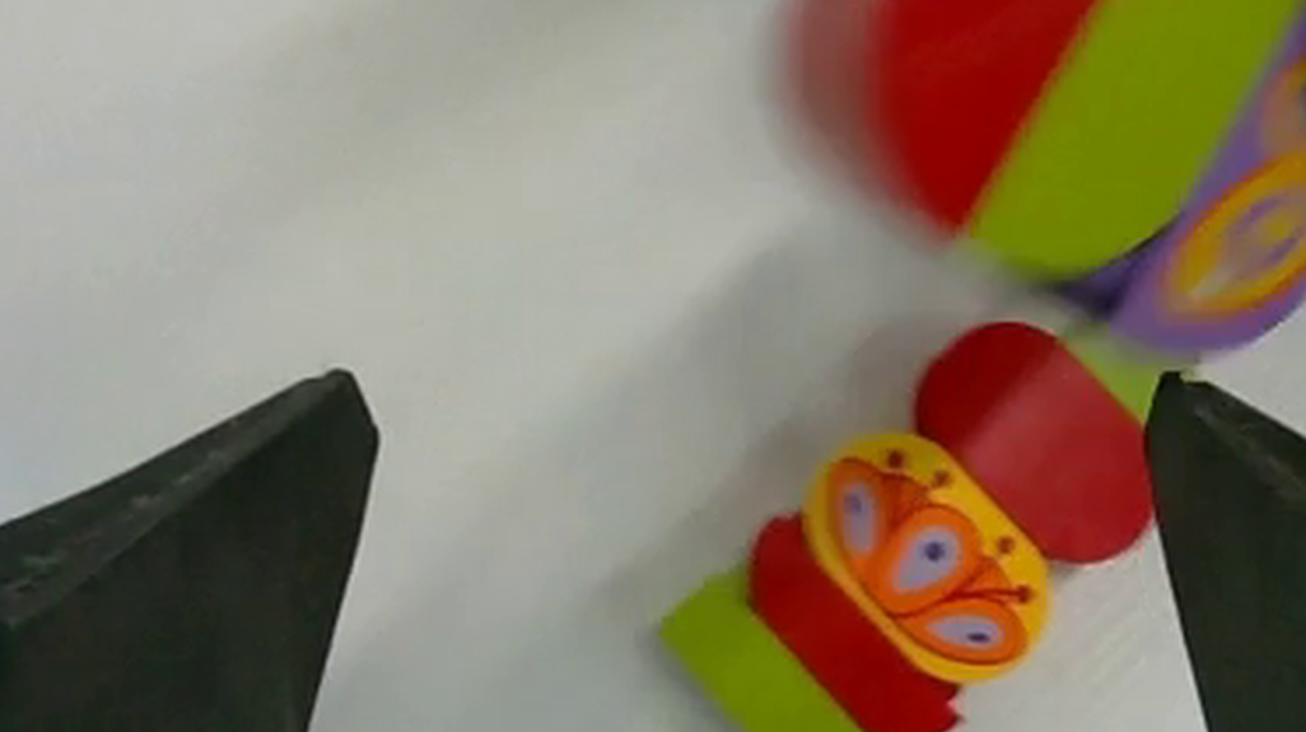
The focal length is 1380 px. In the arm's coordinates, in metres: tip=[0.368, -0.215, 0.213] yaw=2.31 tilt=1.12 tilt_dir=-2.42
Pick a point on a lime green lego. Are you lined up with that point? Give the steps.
Lime green lego: pixel (726, 649)
Going straight down, the gripper lands at: (767, 516)
Gap right in the image ≈ -0.009 m
Gap up in the image ≈ -0.031 m
Image right, in the arm's axes = (cos(yaw), sin(yaw)) = (cos(2.31), sin(2.31)) = (-0.674, 0.739)
Image up, in the arm's axes = (-sin(yaw), cos(yaw)) = (-0.739, -0.674)
Move = gap right × image right + gap up × image up = -0.009 × (-0.674, 0.739) + (-0.031) × (-0.739, -0.674) = (0.029, 0.014) m
New position = tip + move = (0.368, -0.215) + (0.029, 0.014) = (0.397, -0.201) m
Length of the move = √(0.029² + 0.014²) = 0.032 m
Lined up (within 0.02 m)? 0.032 ≥ 0.02, so no
